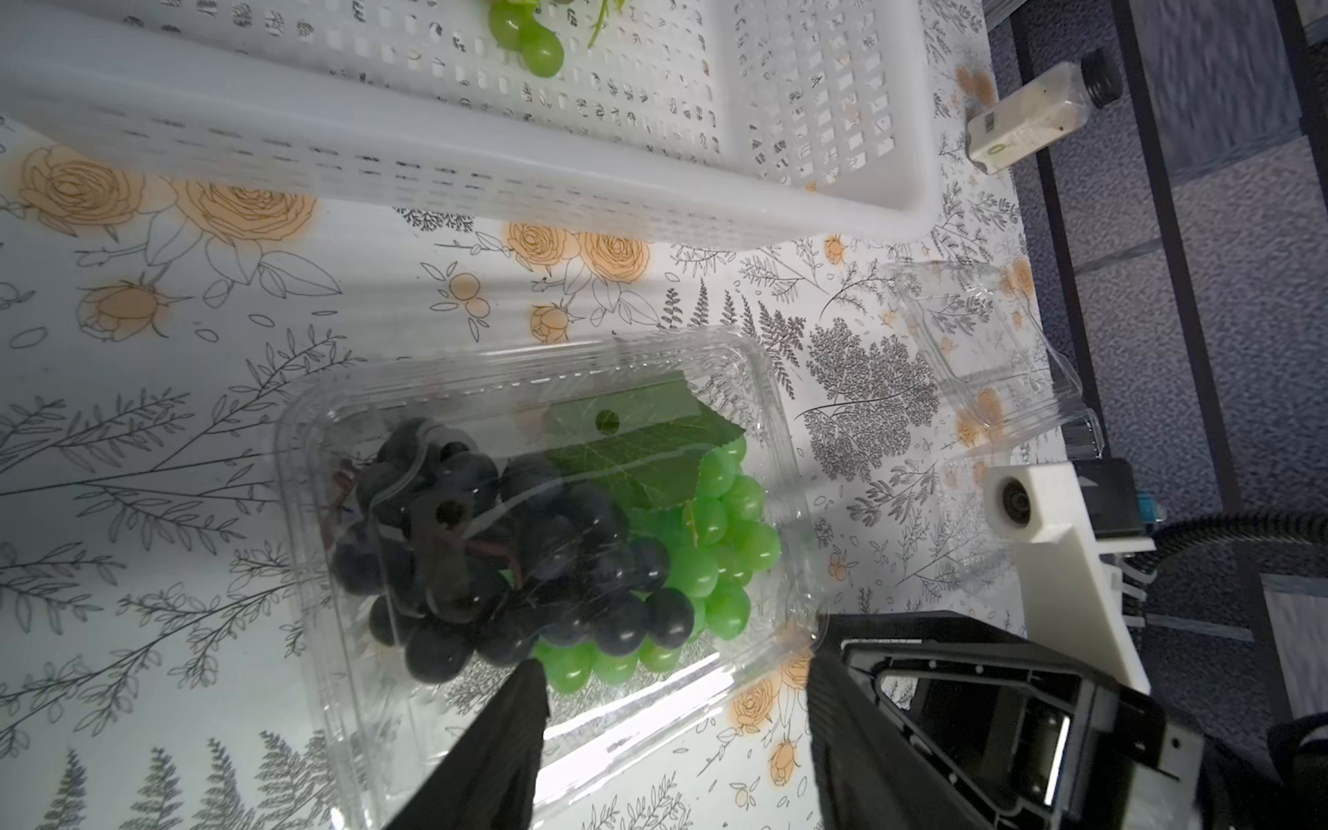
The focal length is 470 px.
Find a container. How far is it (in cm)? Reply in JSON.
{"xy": [384, 716], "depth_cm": 17.1}
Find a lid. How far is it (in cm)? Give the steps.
Pixel: (1095, 64)
Edge pixels: (1087, 53), (1112, 101)
Size in pixels = sqrt((1112 - 1087)^2 + (101 - 53)^2) = 54 px
Actual size ≈ 4.2 cm
Depth = focal length * actual size / size in pixels = 470 * 4.2 / 54 = 36.6 cm
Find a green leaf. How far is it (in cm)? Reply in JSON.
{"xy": [643, 462], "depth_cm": 16.6}
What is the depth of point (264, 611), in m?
0.159
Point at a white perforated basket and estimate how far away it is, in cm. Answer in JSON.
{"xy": [735, 125], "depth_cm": 28.9}
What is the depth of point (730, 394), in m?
0.273
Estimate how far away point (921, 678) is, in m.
0.196
